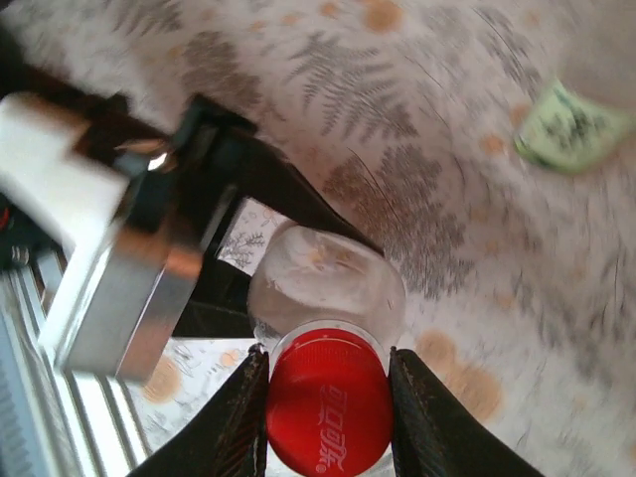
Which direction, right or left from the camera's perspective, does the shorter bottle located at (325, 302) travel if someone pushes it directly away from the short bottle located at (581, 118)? left
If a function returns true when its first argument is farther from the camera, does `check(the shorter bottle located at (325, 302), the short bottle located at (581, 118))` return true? no
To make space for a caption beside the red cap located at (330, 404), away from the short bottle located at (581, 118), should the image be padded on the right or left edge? left
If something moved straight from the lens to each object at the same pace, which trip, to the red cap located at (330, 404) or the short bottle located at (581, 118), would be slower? the short bottle
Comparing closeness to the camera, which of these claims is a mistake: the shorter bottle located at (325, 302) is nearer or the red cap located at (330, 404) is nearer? the shorter bottle is nearer
